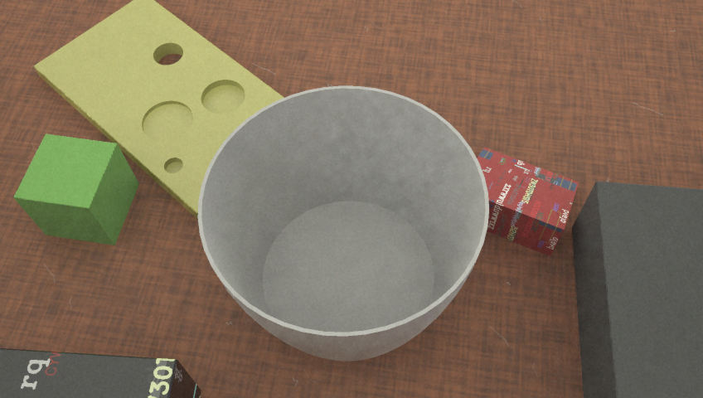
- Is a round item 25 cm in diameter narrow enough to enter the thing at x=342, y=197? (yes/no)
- No
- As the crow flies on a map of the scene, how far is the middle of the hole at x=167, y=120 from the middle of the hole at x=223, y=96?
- 4 cm
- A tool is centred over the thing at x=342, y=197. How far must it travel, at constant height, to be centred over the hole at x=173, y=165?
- 13 cm
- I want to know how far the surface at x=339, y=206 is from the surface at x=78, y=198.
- 14 cm
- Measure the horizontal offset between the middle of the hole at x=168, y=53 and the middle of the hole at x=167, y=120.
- 6 cm
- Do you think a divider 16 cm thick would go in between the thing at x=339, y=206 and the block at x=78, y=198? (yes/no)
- No
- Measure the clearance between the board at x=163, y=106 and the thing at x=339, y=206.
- 2 cm
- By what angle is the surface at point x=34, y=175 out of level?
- 0°
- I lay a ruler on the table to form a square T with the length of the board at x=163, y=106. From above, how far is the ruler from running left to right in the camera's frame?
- 45°
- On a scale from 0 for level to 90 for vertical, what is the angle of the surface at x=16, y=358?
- 0°
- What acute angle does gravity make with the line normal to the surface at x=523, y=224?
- 90°
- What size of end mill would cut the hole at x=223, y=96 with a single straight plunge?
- 3 cm
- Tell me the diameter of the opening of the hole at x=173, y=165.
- 1 cm
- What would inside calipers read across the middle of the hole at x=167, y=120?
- 3 cm
